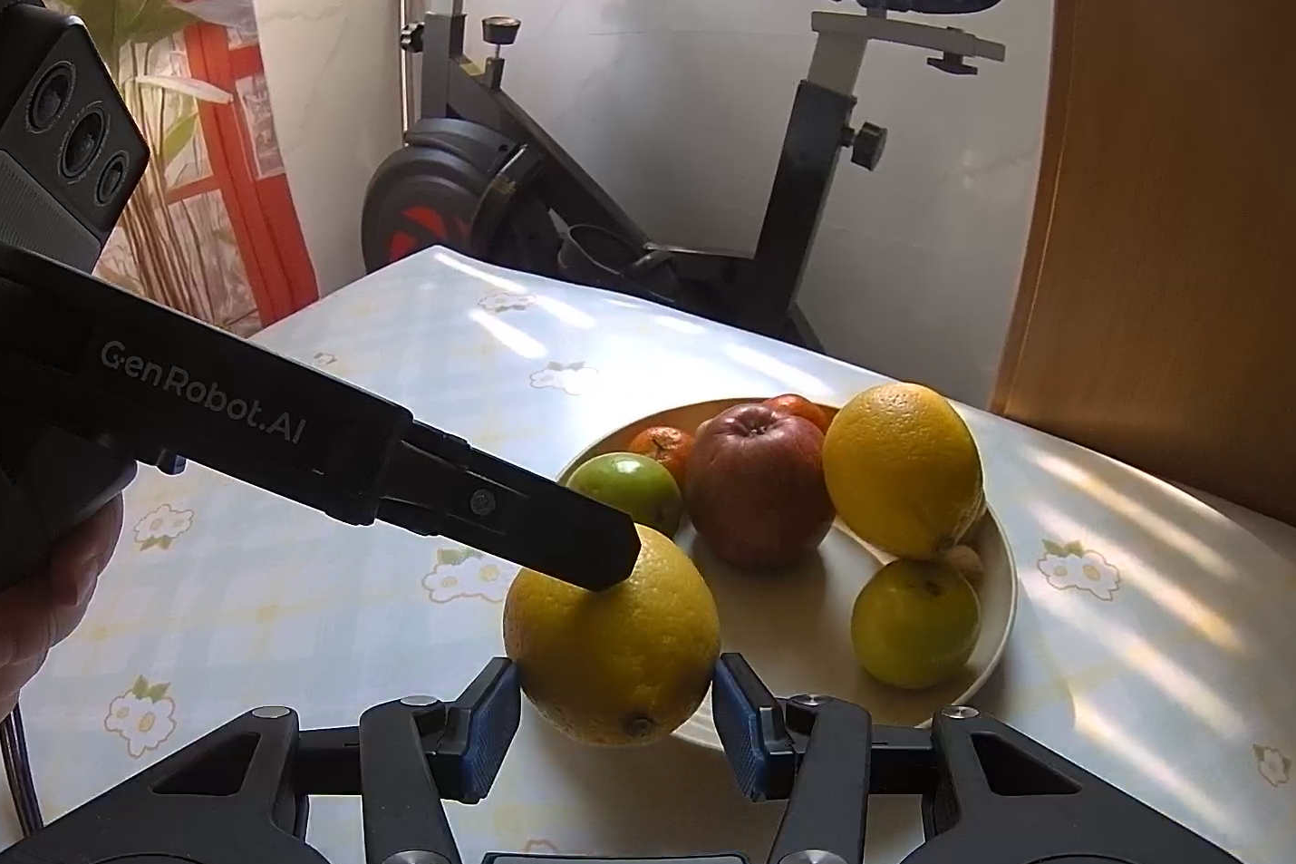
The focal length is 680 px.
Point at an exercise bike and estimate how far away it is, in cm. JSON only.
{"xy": [478, 181], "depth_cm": 91.8}
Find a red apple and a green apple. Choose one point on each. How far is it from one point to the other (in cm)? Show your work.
Red apple: at (760, 504), depth ~ 24.8 cm
Green apple: at (634, 484), depth ~ 26.3 cm
Offset across the image ~ 4.7 cm
Depth offset = 26.3 - 24.8 = 1.5 cm
Distance = sqrt(offset across the image**2 + depth offset**2) = sqrt(4.7**2 + 1.5**2) = 4.9 cm
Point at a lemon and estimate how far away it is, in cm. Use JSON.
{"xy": [916, 619], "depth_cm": 20.8}
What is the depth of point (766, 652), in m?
0.248
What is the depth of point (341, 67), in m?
1.027
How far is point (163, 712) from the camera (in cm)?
23.9
